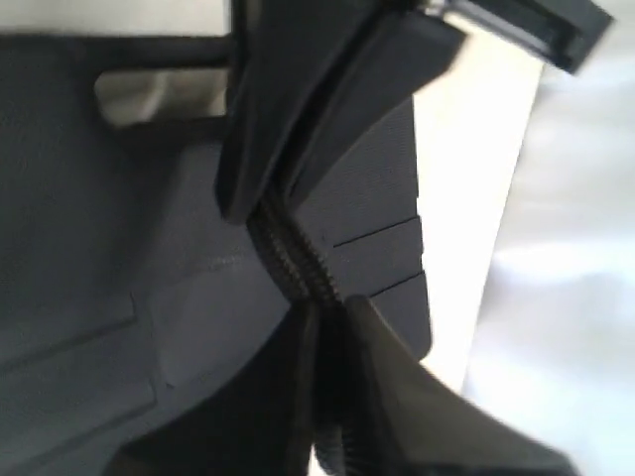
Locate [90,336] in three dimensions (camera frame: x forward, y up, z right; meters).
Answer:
(0.200, -0.048, -0.091)

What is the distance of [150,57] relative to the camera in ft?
0.732

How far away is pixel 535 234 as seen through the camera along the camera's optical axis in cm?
47.3

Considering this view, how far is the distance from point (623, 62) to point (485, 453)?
0.525 metres

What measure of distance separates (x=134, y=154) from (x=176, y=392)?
0.109 m

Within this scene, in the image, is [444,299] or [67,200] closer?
[67,200]

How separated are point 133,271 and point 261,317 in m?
0.070

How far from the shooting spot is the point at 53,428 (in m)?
0.194

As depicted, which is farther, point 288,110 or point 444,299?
point 444,299

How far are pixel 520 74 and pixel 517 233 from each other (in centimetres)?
16.2

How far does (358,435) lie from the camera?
3.16 inches

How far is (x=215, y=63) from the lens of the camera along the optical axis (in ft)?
0.820

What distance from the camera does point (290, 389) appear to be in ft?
0.245

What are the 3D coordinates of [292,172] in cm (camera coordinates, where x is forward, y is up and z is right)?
(13.8, 1.3, -0.7)

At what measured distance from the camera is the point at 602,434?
0.383 m

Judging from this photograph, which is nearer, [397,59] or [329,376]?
[329,376]

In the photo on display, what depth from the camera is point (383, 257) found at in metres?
0.300

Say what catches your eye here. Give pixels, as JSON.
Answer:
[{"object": "black cord", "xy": [288, 253]}]
